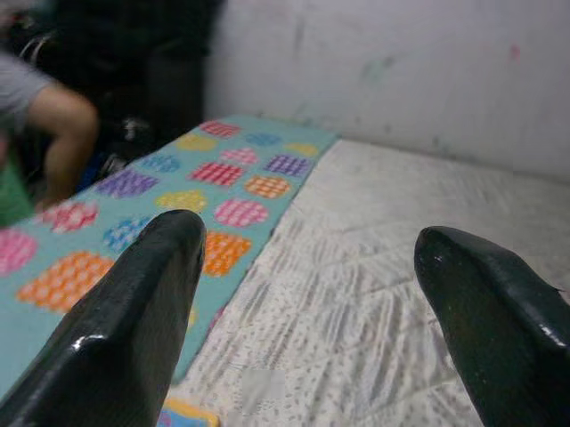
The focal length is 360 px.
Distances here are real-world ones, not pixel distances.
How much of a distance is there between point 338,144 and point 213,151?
18.84 inches

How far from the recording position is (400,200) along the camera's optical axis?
3.287 feet

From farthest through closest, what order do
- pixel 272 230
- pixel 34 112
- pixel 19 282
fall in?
pixel 34 112
pixel 272 230
pixel 19 282

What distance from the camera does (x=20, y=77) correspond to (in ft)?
3.175

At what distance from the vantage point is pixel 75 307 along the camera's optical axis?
0.064 metres

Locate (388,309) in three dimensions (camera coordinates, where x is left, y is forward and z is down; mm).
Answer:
(-176, 633, 162)

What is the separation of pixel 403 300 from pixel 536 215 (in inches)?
24.78

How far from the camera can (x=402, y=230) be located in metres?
0.865

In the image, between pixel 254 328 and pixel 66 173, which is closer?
pixel 254 328

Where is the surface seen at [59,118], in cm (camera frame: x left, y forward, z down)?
(62.8, 98.8, -27.0)

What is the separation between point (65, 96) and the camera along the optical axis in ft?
3.276

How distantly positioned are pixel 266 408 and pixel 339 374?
11.4 centimetres

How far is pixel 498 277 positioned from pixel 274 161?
1086 millimetres

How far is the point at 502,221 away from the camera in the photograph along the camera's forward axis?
3.146 ft

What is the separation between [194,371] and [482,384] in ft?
1.584

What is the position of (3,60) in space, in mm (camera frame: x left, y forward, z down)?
(771, 975, -426)

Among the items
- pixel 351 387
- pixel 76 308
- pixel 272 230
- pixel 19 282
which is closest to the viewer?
pixel 76 308

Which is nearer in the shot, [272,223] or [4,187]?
[272,223]

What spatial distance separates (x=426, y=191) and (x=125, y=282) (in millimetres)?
1105

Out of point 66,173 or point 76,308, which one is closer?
point 76,308

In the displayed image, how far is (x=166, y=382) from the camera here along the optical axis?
78mm

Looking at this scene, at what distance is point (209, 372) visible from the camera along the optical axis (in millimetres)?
492

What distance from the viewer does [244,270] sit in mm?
680
